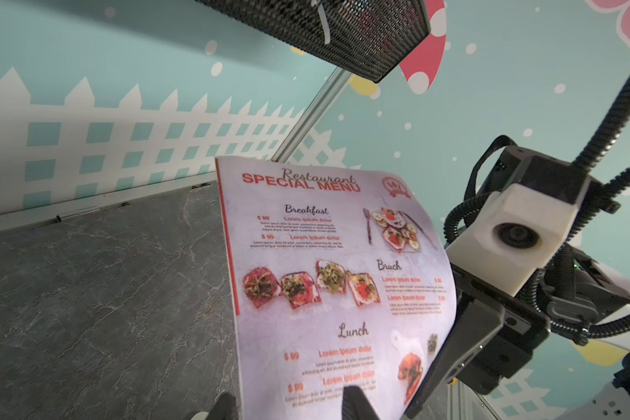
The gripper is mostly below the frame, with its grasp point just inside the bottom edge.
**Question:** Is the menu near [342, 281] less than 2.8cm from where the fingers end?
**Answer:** no

